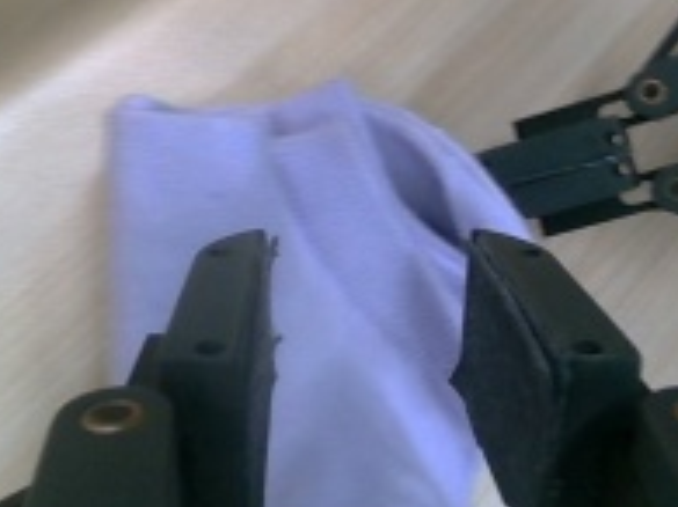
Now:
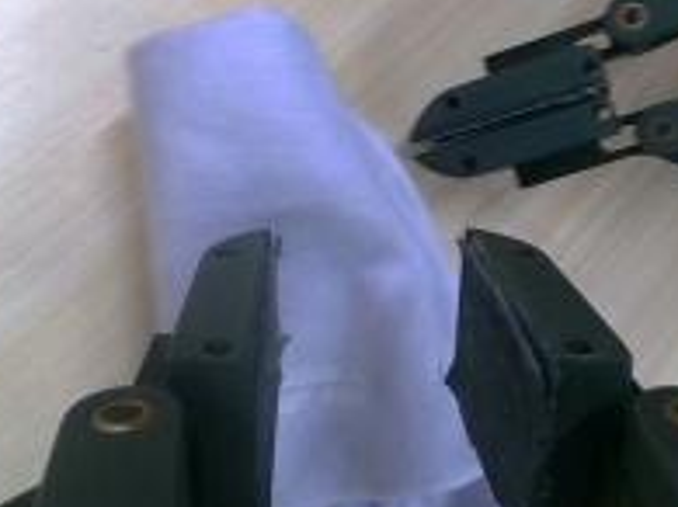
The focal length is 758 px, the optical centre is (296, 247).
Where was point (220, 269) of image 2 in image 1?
on the gripper
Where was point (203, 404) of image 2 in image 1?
on the gripper
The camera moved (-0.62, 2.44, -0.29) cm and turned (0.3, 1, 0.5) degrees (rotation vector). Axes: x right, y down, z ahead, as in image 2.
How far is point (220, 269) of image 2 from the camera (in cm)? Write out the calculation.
Same point in image 1: it moves with the camera, so can't triangulate
Depth by eye ≈ 8.4 cm
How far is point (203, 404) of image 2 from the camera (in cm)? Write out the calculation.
Same point in image 1: it moves with the camera, so can't triangulate
Depth by eye ≈ 6.9 cm
